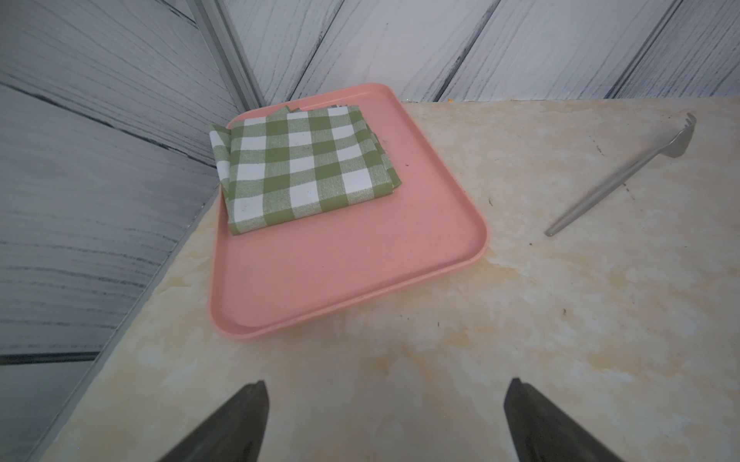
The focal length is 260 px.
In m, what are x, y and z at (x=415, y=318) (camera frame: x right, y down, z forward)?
(0.027, 0.050, 0.180)

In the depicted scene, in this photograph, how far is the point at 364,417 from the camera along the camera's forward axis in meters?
0.15

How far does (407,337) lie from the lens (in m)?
0.17

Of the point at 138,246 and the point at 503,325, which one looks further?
the point at 138,246

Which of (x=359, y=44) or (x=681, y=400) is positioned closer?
(x=681, y=400)

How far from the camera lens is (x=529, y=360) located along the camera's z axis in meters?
0.16

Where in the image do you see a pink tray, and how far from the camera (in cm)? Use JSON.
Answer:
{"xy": [341, 272], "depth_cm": 20.1}

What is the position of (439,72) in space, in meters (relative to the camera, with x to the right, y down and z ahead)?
(0.090, -0.224, 0.366)

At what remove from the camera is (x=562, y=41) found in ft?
1.09

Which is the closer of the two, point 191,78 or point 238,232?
point 238,232

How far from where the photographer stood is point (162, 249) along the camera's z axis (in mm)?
296

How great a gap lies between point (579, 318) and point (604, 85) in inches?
14.30

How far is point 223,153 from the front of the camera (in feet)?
0.88

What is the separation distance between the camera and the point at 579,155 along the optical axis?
0.896 ft

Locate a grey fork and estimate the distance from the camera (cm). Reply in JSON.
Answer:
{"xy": [620, 176], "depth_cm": 24.1}

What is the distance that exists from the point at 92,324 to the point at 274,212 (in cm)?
20.1

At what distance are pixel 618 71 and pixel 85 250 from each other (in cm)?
63.5

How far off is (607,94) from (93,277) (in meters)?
0.64

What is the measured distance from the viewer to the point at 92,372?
0.772 feet
